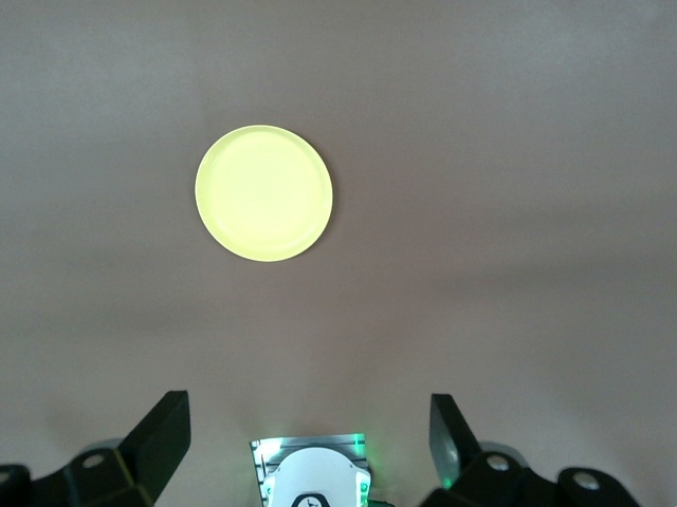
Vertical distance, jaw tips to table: 0.43 m.
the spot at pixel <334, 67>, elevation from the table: 0.00 m.
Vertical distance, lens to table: 0.57 m.
